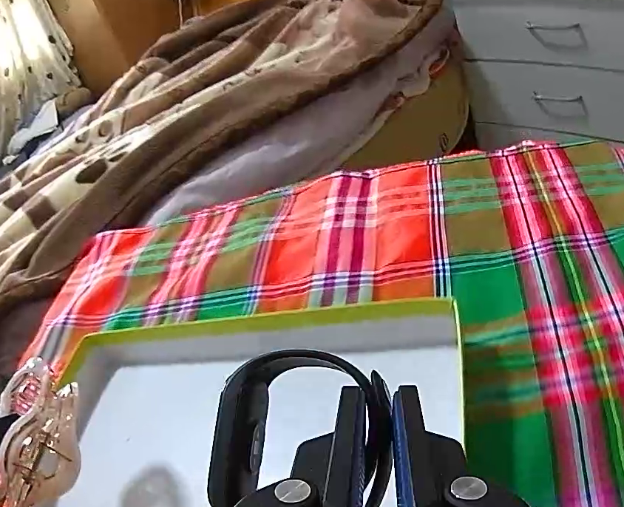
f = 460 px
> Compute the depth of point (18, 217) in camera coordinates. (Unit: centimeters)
84.5 centimeters
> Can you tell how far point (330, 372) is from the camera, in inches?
10.1 inches
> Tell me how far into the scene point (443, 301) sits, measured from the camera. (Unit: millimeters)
224 millimeters
